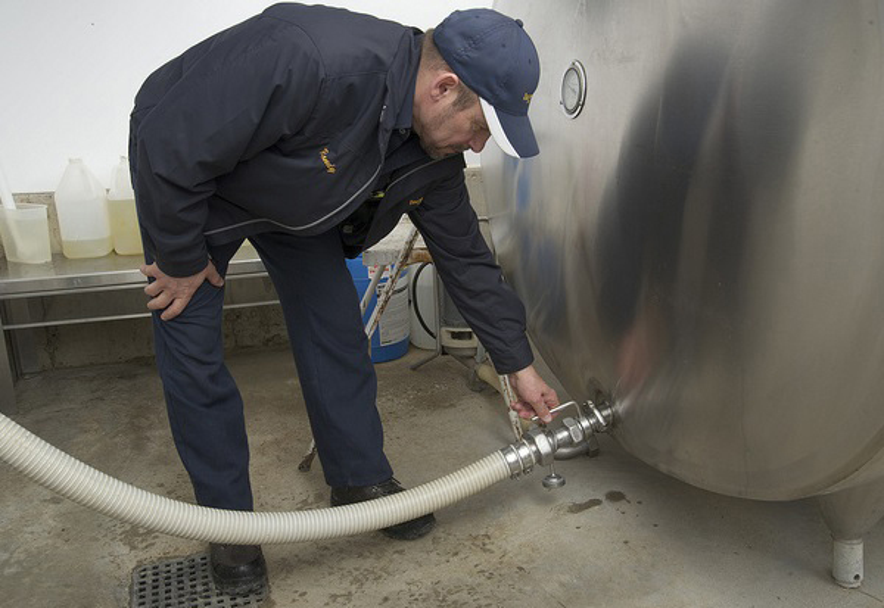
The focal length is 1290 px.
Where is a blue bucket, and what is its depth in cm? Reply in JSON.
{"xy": [391, 315], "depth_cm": 367.7}
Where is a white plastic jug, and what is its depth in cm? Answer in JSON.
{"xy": [83, 214], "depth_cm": 349.0}
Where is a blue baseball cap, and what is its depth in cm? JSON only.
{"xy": [495, 71], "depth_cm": 219.7}
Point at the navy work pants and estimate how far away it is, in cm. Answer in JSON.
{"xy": [316, 362], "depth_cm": 270.7}
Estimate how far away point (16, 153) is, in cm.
355.6
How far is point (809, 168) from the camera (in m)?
1.976
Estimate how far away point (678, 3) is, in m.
2.094
